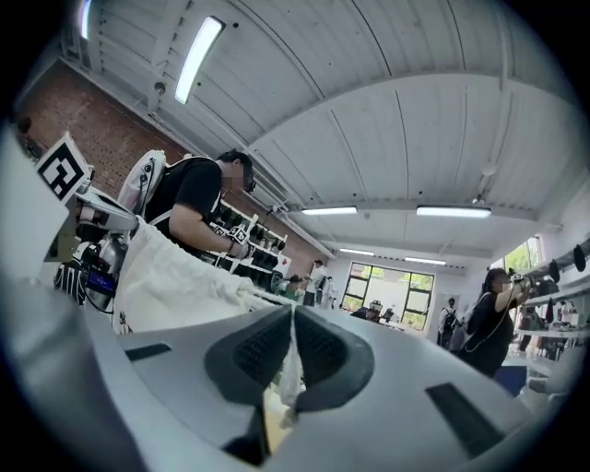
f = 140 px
pixel [404, 310] → pixel [293, 194] length (metres): 5.45
pixel [180, 206] depth value (metres): 0.43
range pixel [285, 194] to pixel [180, 206] (metres): 2.90
pixel [285, 194] distance from viewpoint (metres): 3.19
